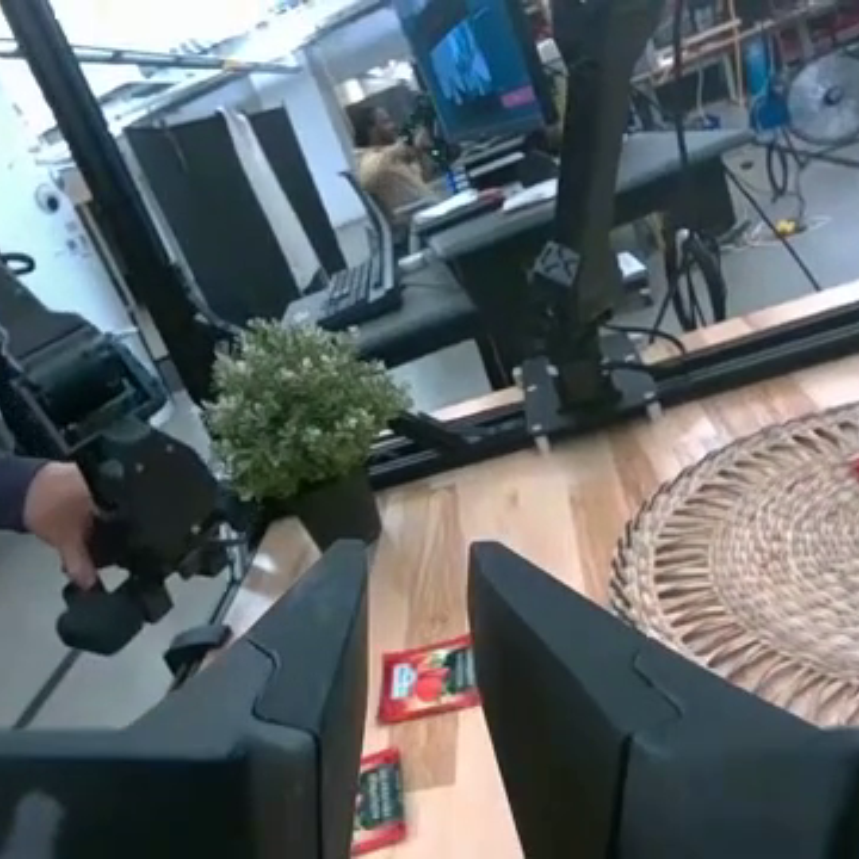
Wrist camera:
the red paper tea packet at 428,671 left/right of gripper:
right
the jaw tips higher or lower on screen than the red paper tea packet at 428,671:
higher
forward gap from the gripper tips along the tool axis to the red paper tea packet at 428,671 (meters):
0.329
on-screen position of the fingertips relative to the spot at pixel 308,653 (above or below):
above
